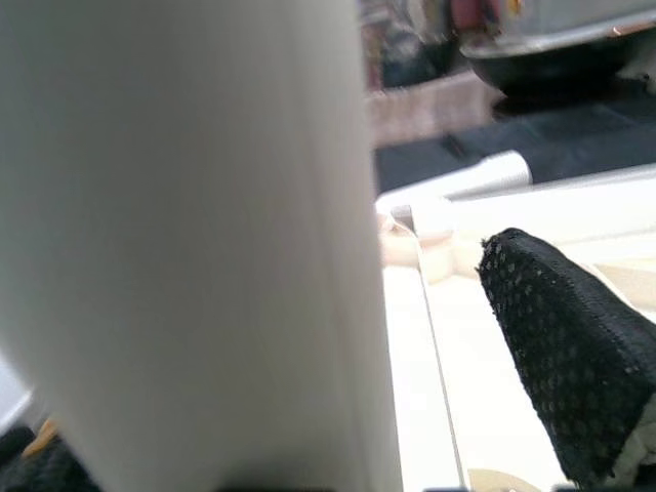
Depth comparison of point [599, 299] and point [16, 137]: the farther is point [599, 299].
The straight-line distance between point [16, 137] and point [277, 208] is 0.028 m.
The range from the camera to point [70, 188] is 0.046 m.
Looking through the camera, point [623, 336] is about 0.058 m away.
